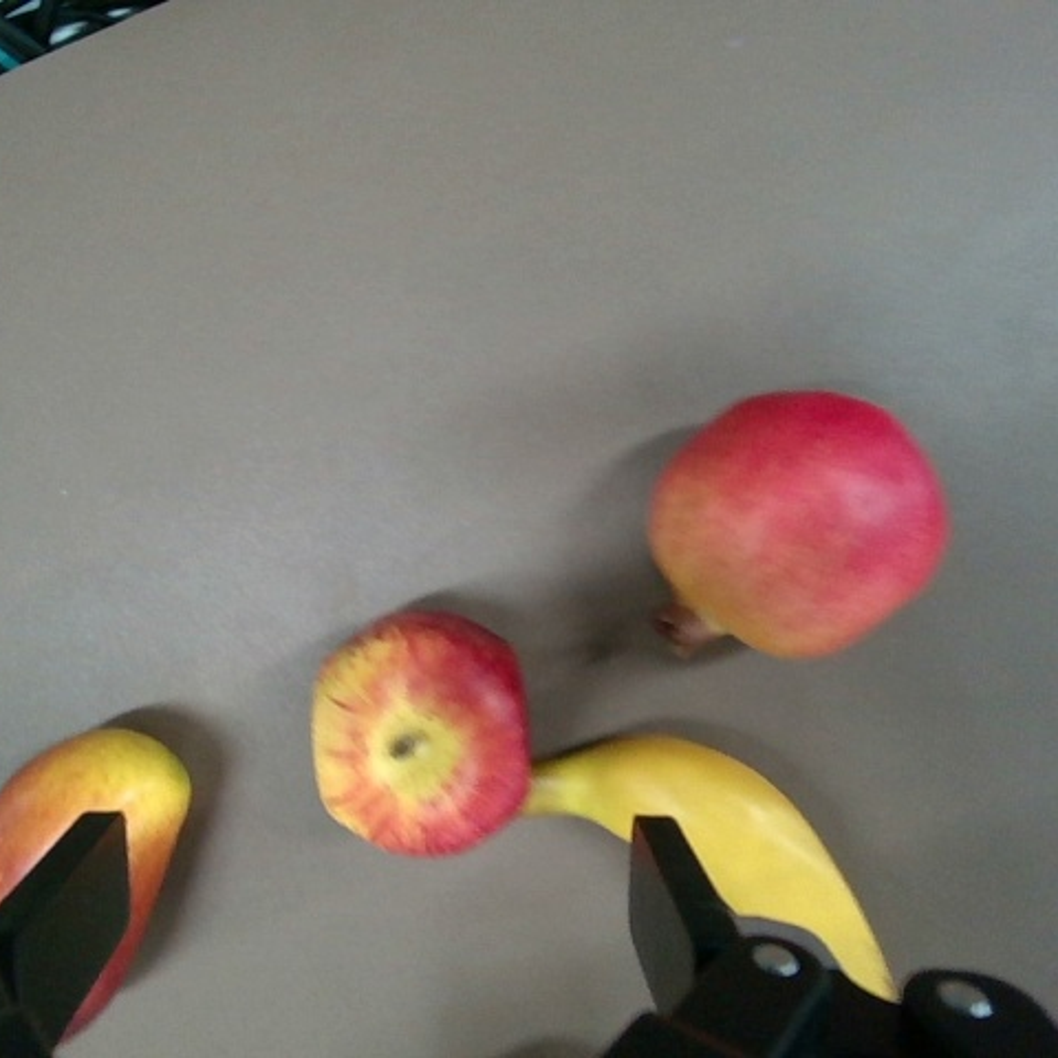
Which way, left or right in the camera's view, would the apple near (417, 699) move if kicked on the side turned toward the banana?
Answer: left
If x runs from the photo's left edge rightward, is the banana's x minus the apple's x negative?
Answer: no
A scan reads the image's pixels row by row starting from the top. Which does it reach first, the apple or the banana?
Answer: the apple
